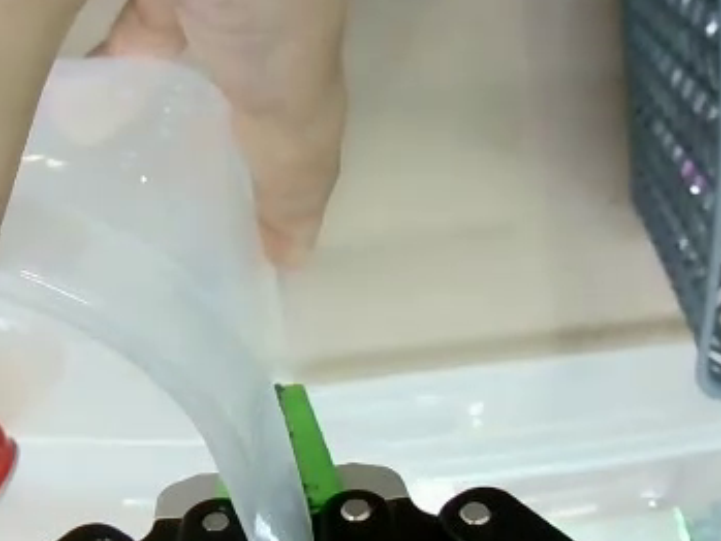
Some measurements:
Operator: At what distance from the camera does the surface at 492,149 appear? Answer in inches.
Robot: Its depth is about 14.3 inches.
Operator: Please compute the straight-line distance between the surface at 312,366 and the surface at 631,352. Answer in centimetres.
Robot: ~19.7 centimetres
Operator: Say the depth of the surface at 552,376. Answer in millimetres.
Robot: Roughly 450 millimetres.
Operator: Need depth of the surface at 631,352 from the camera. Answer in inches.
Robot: 17.6 inches.
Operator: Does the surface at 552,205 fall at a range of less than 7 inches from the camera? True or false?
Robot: false
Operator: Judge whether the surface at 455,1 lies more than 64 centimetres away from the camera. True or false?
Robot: false
